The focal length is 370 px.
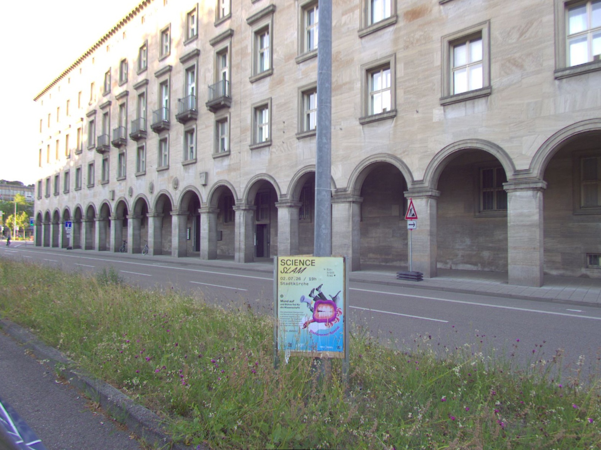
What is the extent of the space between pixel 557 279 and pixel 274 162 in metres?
13.6

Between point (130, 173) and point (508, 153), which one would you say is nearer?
point (508, 153)

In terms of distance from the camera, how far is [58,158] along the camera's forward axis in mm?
45966

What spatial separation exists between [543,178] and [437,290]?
506 cm

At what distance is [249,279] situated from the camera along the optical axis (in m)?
14.9

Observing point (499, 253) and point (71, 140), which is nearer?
point (499, 253)

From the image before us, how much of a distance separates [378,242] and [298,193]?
4865 millimetres

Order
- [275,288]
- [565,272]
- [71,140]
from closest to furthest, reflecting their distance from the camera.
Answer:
[275,288] → [565,272] → [71,140]

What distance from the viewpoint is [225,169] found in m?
23.0

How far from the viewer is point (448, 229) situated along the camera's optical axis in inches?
681

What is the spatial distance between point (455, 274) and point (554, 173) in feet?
17.5

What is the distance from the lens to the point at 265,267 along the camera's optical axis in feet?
64.0

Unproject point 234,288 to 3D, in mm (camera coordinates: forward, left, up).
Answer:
(11785, 2074, -1961)

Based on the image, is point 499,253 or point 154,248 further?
point 154,248

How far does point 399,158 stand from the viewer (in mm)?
15248

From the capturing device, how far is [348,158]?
16920 mm

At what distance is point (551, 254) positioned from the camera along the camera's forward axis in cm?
1462

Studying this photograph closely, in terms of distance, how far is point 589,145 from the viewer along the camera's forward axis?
45.7ft

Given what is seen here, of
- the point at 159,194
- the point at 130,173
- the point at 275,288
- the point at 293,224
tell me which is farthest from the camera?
the point at 130,173

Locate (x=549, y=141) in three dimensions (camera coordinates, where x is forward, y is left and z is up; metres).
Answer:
(11.82, -7.85, 2.57)

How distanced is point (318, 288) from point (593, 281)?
9.52m

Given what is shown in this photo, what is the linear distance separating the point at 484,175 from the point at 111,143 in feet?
99.4

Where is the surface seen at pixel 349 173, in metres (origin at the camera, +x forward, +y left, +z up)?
(16.89, -2.18, 2.25)
